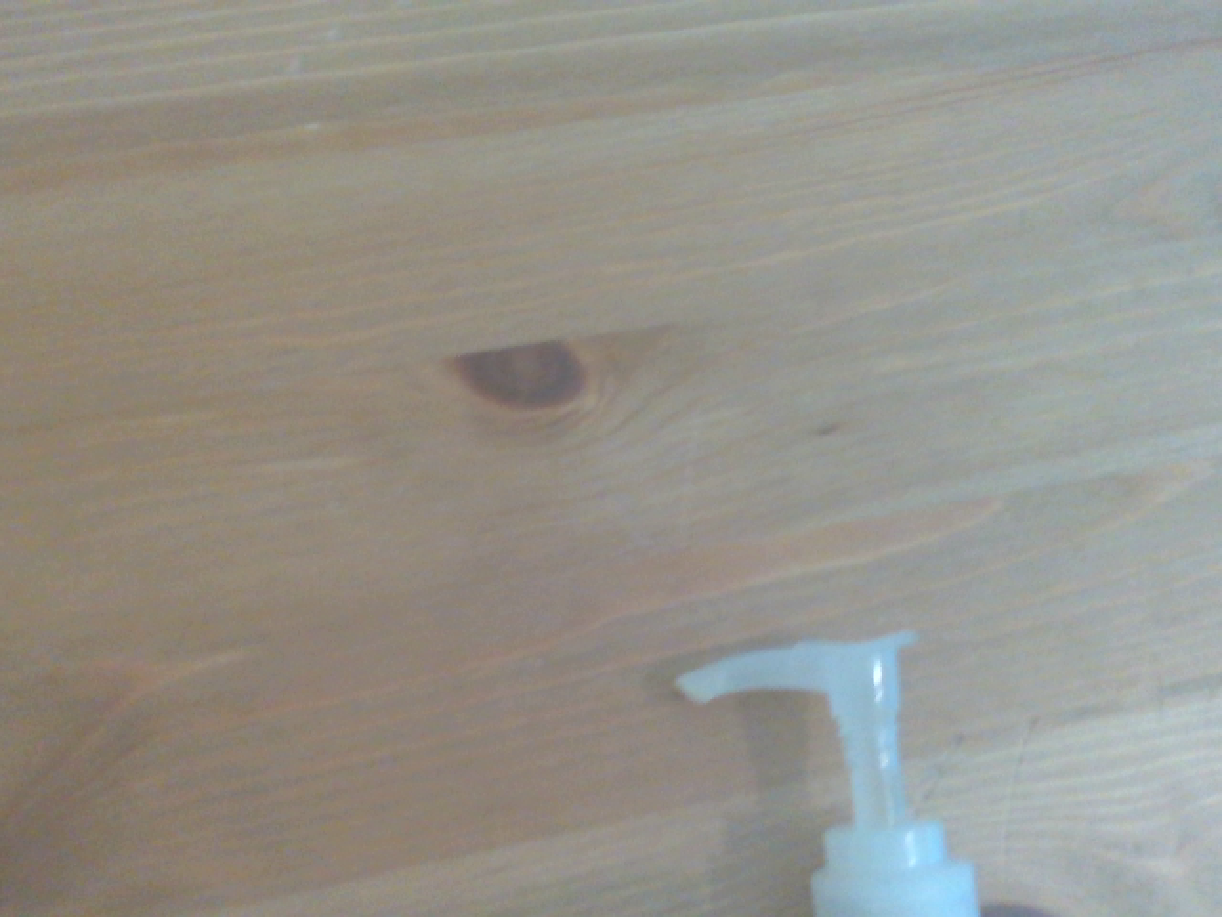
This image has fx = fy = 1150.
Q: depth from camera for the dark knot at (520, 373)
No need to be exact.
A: Somewhere near 0.24 meters.
